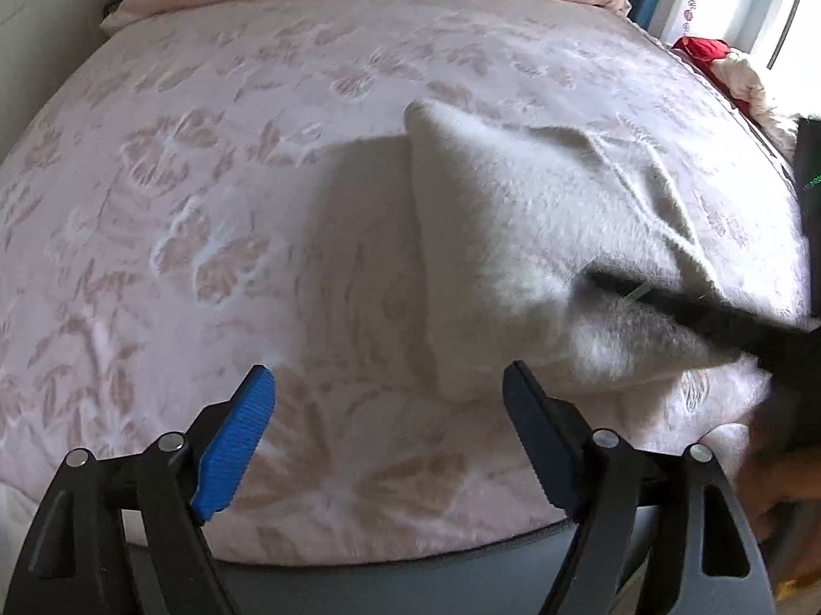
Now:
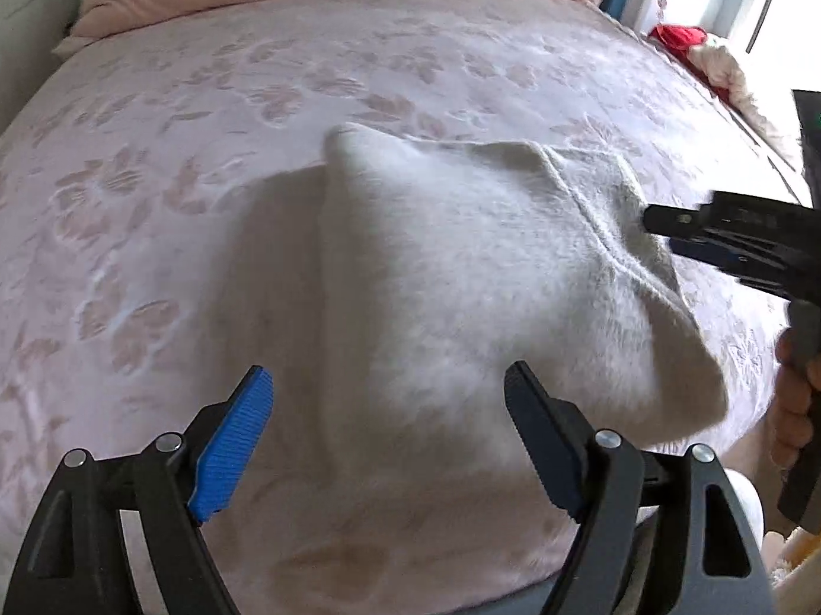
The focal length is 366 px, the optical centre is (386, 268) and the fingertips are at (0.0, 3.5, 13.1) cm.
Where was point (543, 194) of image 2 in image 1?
[592, 166]
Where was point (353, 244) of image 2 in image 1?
[449, 188]
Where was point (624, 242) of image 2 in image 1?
[655, 208]
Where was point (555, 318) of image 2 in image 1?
[609, 252]
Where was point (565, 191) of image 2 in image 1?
[609, 166]
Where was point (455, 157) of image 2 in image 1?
[517, 134]
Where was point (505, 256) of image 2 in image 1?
[569, 205]
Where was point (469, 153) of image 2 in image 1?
[528, 132]
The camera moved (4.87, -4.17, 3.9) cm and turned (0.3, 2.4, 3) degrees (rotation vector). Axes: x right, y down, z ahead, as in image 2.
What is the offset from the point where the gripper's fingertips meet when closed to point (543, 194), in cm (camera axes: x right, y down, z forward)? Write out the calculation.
Same point in image 1: (592, 166)
Lens distortion: too large to triangulate
Depth by eye ≈ 22.6 cm
Right of the camera ≈ 10.6 cm
Down from the camera ≈ -5.0 cm
Offset = (right, down, depth) - fingertips = (10.6, -5.0, 22.6) - (0.0, 3.5, 13.1) = (10.6, -8.5, 9.5) cm
If I closed now, would that point be between the fingertips? no
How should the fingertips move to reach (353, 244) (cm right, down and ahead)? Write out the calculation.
Same point in image 1: (449, 188)
Lens distortion: small
Corrected for the turn = (449, 188) rotated by (-0.3, -2.4, -3) degrees = (429, 188)
Parallax in x = 429 - 353 = 76 px
Pixels from centre = 429 - 386 = 43 px
Depth = (focal length × move right - pixels from centre × move ahead) / parallax = (366 × 4.87 - 43 × 3.9) / 76 = (1782.42 - 167.7) / 76 = 1614.72 / 76 = 21.2 cm
Right of the camera = (x - centre x) × depth / focal length = (353 - 386) × 21.2 / 366 = -1.9 cm
Down from the camera = (y - centre y) × depth / focal length = (244 - 268) × 21.2 / 366 = -1.4 cm
Offset = (right, down, depth) - fingertips = (-1.9, -1.4, 21.2) - (0.0, 3.5, 13.1) = (-1.9, -4.9, 8.1) cm
If I closed now, would that point be between the fingertips? no
